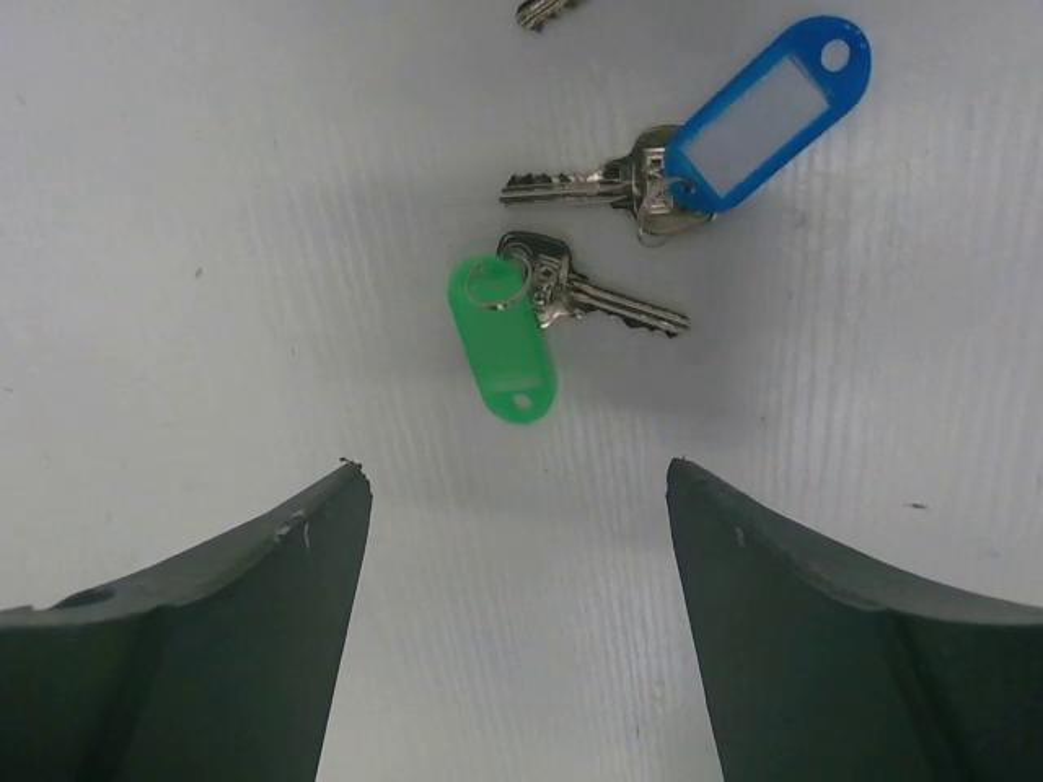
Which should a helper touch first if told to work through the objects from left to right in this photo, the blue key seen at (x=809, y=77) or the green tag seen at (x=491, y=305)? The green tag.
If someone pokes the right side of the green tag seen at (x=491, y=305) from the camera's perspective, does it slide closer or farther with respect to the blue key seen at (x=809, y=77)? Farther.
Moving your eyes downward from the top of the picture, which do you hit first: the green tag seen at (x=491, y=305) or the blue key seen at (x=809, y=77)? The blue key.
